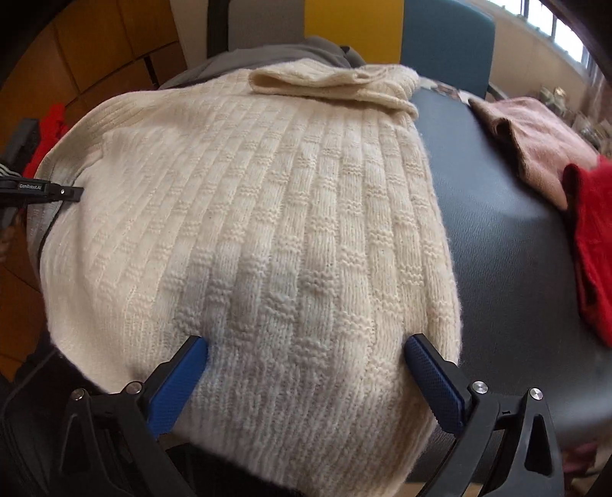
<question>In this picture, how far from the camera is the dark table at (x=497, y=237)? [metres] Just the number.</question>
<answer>0.166</answer>
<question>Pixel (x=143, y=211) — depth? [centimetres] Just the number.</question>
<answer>14.5</answer>
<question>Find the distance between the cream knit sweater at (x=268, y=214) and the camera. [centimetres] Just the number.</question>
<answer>13.5</answer>
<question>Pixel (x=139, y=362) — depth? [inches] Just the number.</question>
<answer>3.9</answer>
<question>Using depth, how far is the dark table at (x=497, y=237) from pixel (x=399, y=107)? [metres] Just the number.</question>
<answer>0.171</answer>
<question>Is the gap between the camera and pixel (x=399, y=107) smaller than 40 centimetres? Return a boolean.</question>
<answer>true</answer>
